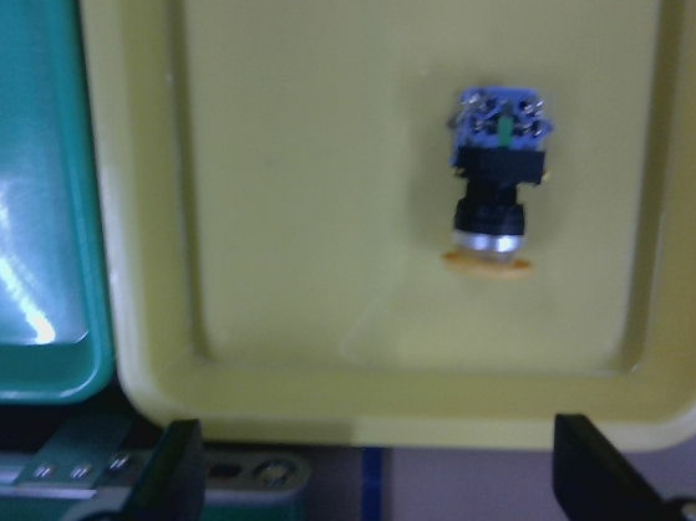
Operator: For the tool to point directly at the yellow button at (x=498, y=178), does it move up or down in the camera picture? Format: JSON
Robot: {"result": "up"}
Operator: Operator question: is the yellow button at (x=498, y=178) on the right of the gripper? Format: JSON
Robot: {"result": true}
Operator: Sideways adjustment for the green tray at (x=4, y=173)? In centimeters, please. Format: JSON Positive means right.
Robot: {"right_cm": -16}
